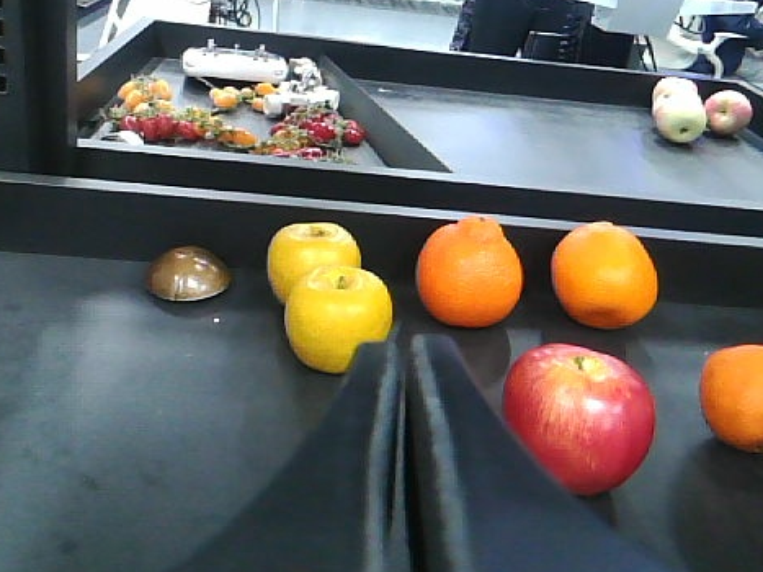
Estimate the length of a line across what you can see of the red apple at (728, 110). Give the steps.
True span ≈ 7.9 cm
Edges: (728, 90), (728, 134)
Span in pixels = 134 - 90 = 44 px
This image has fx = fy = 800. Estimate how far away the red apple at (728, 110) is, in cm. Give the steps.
Depth = focal length × true span / span in pixels = 800 × 7.9 / 44 = 143.6 cm
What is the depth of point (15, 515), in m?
0.443
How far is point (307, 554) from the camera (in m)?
0.066
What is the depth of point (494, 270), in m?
0.681
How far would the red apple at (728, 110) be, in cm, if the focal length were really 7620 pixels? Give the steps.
Depth = focal length × true span / span in pixels = 7620 × 7.9 / 44 = 1368.1 cm
